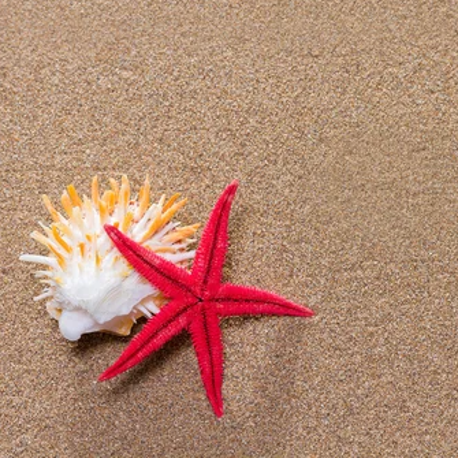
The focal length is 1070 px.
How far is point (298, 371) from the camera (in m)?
0.496
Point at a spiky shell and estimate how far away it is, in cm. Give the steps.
Pixel: (97, 260)
Edge pixels: (56, 319), (163, 196)
Apparent size = √((163 − 56)² + (319 − 196)²) = 163 px
Actual size ≈ 7.2 cm
Depth = focal length × actual size / apparent size = 1070 × 7.2 / 163 = 47.3 cm
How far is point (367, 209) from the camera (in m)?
0.512
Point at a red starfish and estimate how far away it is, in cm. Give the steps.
Pixel: (197, 301)
Edge pixels: (216, 413), (235, 181)
Apparent size = √((235 − 216)² + (413 − 181)²) = 233 px
Actual size ≈ 10.2 cm
Depth = focal length × actual size / apparent size = 1070 × 10.2 / 233 = 46.8 cm
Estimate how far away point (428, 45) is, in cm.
53.0
